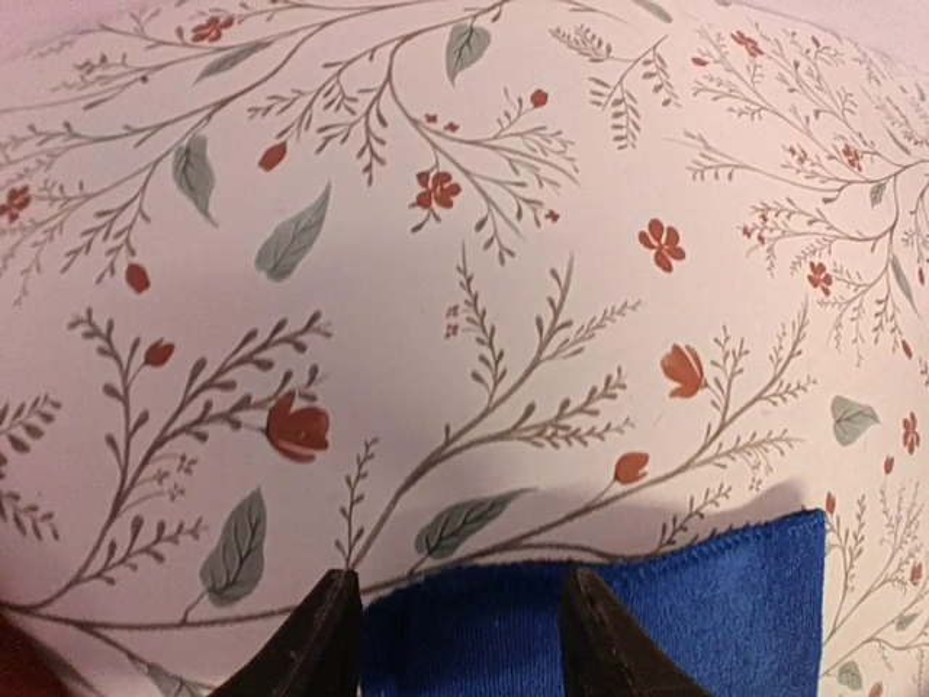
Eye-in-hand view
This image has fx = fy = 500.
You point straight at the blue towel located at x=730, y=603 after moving 7.6 cm to the right and 2.8 cm down.
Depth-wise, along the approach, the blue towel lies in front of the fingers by 0.7 cm.
